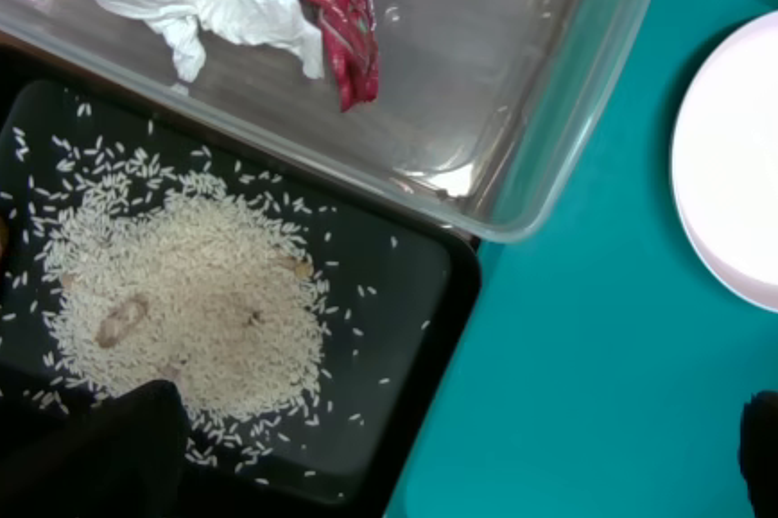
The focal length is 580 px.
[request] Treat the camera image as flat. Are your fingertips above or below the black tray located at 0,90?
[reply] below
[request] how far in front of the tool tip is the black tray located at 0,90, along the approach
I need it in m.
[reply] approximately 0.216 m
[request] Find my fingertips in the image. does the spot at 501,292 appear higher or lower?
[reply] higher
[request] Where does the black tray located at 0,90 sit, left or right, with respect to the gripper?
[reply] left
